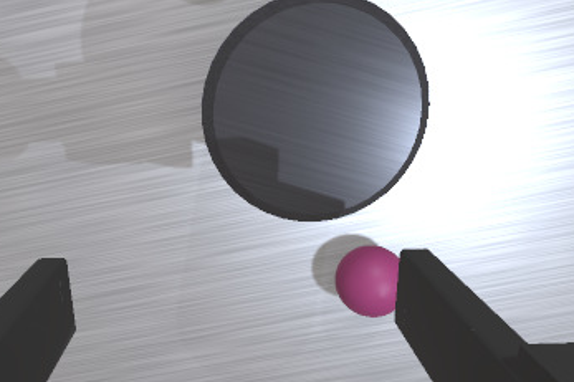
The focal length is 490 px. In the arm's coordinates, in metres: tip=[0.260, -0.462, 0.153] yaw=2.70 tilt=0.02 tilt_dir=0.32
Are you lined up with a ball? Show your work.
Ball: at (368, 280)
Where the gripper would land: (235, 174)
Gap right in the image ≈ 0.069 m
Gap up in the image ≈ -0.049 m
Image right, in the arm's axes = (cos(yaw), sin(yaw)) = (cos(2.70), sin(2.70)) = (-0.904, 0.427)
Image up, in the arm's axes = (-sin(yaw), cos(yaw)) = (-0.427, -0.904)
Move = gap right · image right + gap up · image up = 0.069 · (-0.904, 0.427) + (-0.049) · (-0.427, -0.904) = (-0.041, 0.074) m
Goal = tip + move = (0.260, -0.462) + (-0.041, 0.074) = (0.219, -0.388) m
Length of the move = √((-0.041)² + 0.074²) = 0.085 m
Lined up (within 0.02 m)? 0.085 ≥ 0.02, so no
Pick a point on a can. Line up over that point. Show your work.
Can: at (315, 106)
Where the gripper would land: (235, 174)
Gap right in the image ≈ 0.026 m
Gap up in the image ≈ 0.048 m
Image right, in the arm's axes = (cos(yaw), sin(yaw)) = (cos(2.70), sin(2.70)) = (-0.904, 0.427)
Image up, in the arm's axes = (-sin(yaw), cos(yaw)) = (-0.427, -0.904)
Move = gap right · image right + gap up · image up = 0.026 · (-0.904, 0.427) + 0.048 · (-0.427, -0.904) = (-0.044, -0.032) m
Goal = tip + move = (0.260, -0.462) + (-0.044, -0.032) = (0.216, -0.494) m
Length of the move = √((-0.044)² + (-0.032)²) = 0.054 m
Lined up before the move (within 0.02 m)? 0.054 ≥ 0.02, so no
